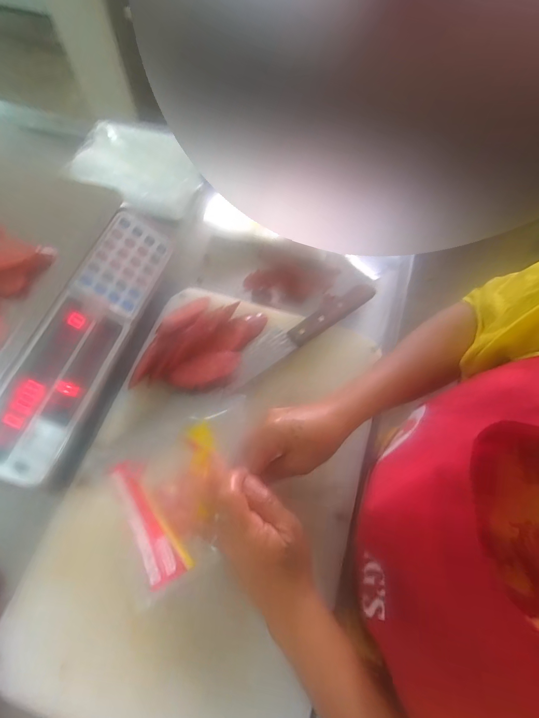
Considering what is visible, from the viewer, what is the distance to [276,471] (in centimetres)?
35.7

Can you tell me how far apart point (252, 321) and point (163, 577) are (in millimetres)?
297

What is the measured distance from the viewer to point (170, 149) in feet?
1.928

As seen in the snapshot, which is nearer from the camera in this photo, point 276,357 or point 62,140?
point 276,357

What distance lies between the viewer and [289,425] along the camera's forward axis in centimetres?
33.8

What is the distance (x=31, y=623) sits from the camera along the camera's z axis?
34.7 cm

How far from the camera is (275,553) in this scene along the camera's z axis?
296 millimetres

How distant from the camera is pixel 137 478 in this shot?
0.395 metres

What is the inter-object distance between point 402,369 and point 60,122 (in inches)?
30.24

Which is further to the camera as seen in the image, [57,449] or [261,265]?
[261,265]

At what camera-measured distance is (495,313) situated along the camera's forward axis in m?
0.353

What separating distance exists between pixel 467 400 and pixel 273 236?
38.3cm

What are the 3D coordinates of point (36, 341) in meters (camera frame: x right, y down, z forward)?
(-0.254, -0.019, 0.406)

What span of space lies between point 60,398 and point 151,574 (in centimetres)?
20.9

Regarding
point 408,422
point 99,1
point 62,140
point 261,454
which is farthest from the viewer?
point 99,1

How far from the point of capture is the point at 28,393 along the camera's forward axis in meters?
0.395

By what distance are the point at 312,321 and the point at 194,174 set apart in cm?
30.2

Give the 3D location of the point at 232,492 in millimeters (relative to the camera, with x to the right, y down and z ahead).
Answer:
(-30, 110, 306)

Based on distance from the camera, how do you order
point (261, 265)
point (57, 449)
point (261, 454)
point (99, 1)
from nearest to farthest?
1. point (261, 454)
2. point (57, 449)
3. point (261, 265)
4. point (99, 1)

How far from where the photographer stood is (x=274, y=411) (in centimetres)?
35.5

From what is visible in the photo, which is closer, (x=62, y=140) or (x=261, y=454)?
(x=261, y=454)

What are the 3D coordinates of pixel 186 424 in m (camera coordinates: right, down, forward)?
(-0.092, 0.073, 0.415)

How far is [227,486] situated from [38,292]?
0.295 metres
